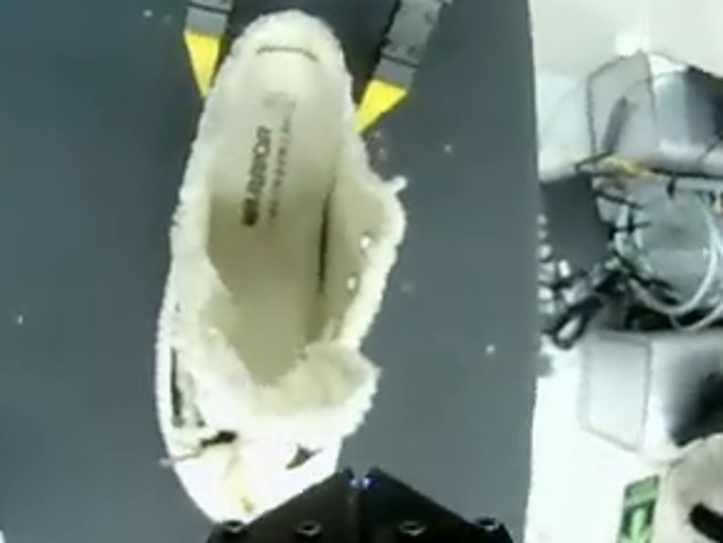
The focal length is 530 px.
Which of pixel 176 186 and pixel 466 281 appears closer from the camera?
pixel 176 186

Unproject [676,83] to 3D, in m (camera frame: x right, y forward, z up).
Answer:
(0.638, 0.891, 0.389)

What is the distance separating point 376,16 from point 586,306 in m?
0.936

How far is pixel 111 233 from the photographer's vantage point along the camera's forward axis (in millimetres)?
271

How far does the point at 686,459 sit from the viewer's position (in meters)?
1.315

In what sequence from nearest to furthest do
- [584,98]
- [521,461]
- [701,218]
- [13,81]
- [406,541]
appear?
[406,541] < [13,81] < [521,461] < [701,218] < [584,98]

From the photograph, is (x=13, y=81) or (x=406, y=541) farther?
(x=13, y=81)

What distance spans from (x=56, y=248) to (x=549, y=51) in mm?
1235

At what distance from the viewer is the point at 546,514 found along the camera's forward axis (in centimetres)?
119.7

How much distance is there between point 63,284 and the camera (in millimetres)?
264

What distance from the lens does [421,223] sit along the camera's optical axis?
12.41 inches

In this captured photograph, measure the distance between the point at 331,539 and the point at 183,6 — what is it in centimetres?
29.9

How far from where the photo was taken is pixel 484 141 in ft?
1.064

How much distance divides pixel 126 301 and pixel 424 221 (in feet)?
0.588

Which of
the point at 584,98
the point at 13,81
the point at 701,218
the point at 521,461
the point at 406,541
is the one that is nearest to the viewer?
the point at 406,541

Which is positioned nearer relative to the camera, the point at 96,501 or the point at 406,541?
the point at 406,541

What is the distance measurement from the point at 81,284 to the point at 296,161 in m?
0.138

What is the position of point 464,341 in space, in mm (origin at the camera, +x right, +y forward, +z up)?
(64, 322, -43)

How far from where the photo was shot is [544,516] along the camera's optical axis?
3.923 feet

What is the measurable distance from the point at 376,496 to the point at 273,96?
223 mm

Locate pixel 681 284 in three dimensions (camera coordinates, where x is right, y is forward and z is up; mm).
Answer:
(661, 951, -20)

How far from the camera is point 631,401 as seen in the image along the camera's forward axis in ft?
3.026

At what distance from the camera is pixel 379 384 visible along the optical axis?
0.308 metres
